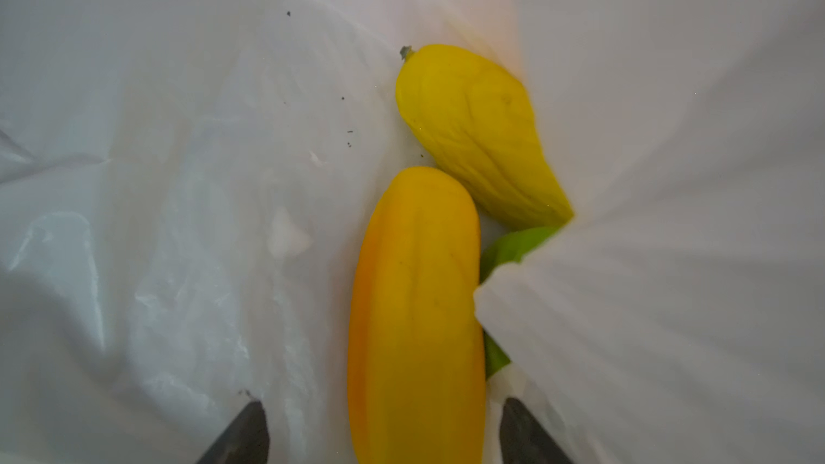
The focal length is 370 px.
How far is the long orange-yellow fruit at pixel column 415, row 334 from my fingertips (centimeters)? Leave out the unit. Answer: 4.1
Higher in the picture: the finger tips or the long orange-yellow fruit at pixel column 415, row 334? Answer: the long orange-yellow fruit at pixel column 415, row 334
